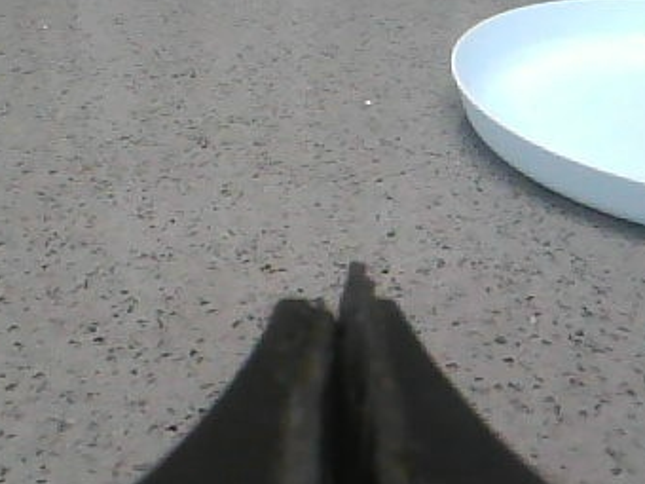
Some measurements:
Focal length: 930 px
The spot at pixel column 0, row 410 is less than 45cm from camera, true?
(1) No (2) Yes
(2)
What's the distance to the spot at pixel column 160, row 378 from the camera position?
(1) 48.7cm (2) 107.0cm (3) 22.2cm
(3)
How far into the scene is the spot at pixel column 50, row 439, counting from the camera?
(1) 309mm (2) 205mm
(2)
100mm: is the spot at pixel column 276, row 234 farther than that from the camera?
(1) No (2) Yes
(2)
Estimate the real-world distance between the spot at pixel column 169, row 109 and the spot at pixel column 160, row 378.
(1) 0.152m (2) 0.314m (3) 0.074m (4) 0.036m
(1)
